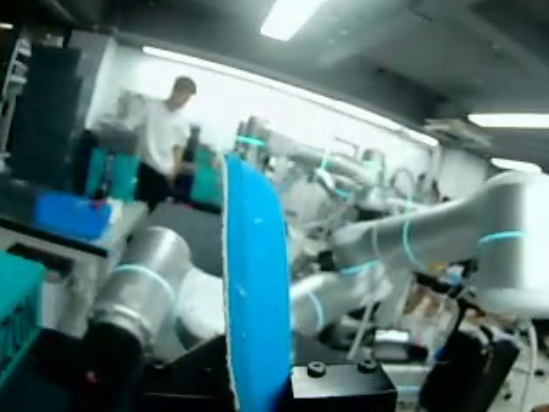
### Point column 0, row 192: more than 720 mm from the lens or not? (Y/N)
Y

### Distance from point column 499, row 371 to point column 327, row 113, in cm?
385.4 cm

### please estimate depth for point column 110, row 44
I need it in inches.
163.0 in

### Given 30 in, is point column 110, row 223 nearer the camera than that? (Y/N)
N

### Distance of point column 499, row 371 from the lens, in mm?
1811 mm

